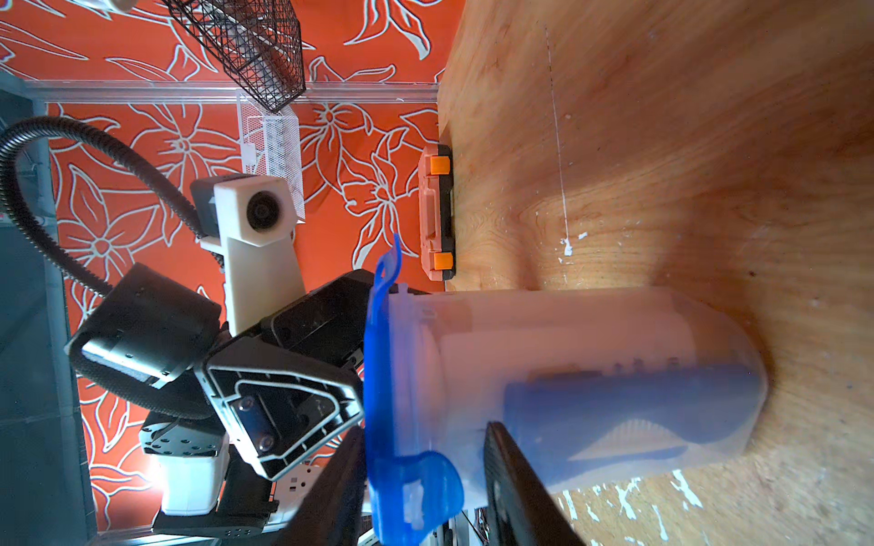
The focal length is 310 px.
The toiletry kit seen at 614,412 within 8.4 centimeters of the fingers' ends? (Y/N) Y.
